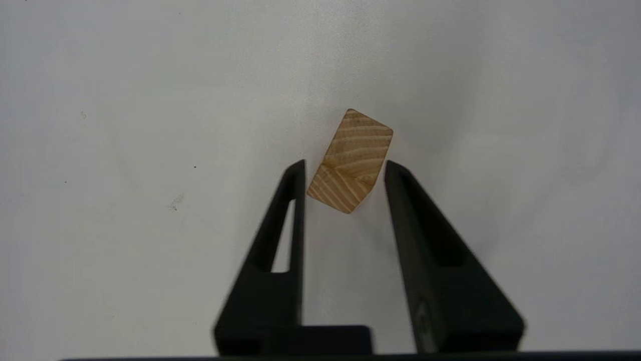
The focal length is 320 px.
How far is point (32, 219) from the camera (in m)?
0.186
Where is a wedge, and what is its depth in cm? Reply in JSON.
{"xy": [351, 160], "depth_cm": 14.1}
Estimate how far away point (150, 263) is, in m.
0.186
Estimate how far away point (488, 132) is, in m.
0.151
